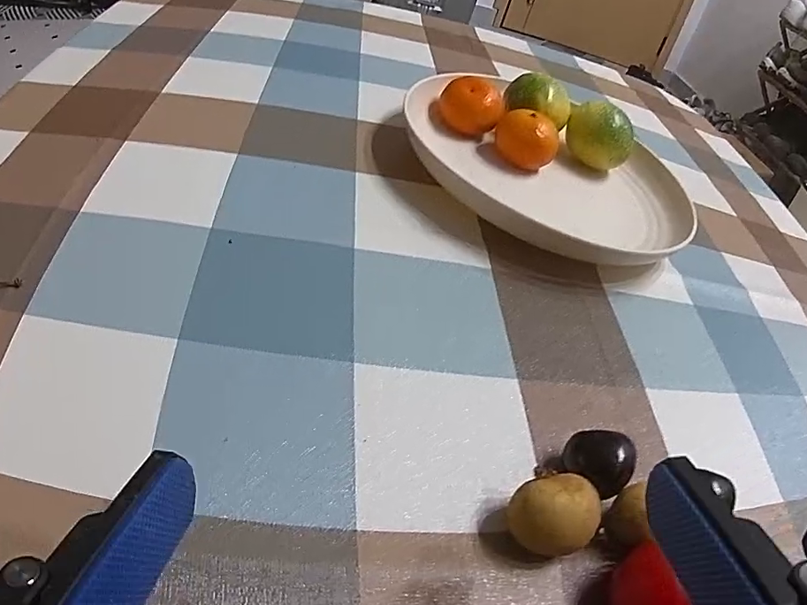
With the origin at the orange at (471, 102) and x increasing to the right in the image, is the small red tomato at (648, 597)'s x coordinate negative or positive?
positive
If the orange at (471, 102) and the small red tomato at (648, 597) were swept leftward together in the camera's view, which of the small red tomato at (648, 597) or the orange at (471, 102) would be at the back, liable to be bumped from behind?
the small red tomato
